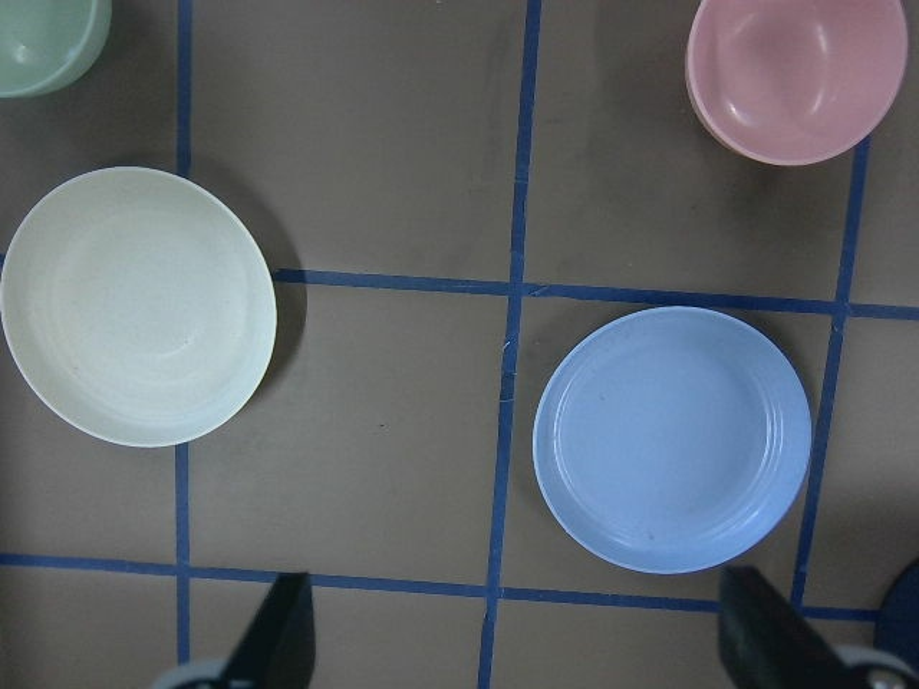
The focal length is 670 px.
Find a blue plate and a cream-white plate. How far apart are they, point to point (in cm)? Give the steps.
Blue plate: pixel (674, 438), depth ≈ 50.1 cm
Cream-white plate: pixel (140, 306), depth ≈ 48.7 cm
Gap in the image plane ≈ 40.7 cm
Depth gap = 50.1 - 48.7 = 1.4 cm
Straight-line distance = √(gap in the image plane² + depth gap²) = √(40.7² + 1.4²) = 40.7 cm
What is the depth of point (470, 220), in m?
0.482
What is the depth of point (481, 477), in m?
0.512
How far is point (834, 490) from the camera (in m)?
0.509
